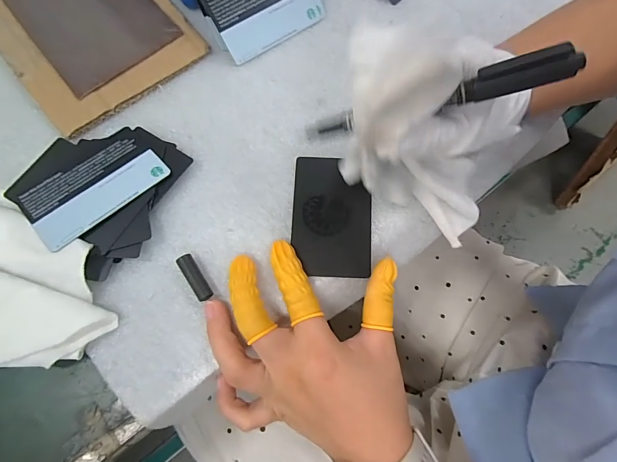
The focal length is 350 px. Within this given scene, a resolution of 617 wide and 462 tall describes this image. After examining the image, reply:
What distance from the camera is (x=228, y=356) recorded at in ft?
0.643

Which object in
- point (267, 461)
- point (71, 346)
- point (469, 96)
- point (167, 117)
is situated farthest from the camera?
point (267, 461)

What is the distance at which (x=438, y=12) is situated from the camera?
0.982 feet

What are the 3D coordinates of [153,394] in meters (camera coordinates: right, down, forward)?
(-0.089, 0.094, 0.200)

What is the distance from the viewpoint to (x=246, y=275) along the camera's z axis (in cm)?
20.9

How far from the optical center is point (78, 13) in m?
0.282

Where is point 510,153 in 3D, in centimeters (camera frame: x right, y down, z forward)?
(15.1, -5.8, 25.6)

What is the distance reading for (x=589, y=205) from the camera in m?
1.052

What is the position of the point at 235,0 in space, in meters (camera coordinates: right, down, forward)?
(-0.056, -0.177, 0.271)

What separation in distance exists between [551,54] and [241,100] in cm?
20.2

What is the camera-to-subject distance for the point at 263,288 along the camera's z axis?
223 millimetres

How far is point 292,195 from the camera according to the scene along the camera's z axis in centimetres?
24.3

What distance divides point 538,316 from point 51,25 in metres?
0.477

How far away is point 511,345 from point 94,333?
12.67 inches

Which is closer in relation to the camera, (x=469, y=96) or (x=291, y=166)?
(x=469, y=96)

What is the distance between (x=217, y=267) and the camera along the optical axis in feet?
0.742

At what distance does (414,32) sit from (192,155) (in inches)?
8.25

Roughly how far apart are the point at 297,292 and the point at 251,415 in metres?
0.080

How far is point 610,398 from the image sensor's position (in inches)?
6.98

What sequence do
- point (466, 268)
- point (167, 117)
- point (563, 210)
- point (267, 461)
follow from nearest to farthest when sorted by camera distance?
point (167, 117)
point (267, 461)
point (466, 268)
point (563, 210)

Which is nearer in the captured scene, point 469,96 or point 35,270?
point 469,96

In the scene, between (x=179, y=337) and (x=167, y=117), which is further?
(x=167, y=117)

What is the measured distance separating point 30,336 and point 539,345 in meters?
0.374
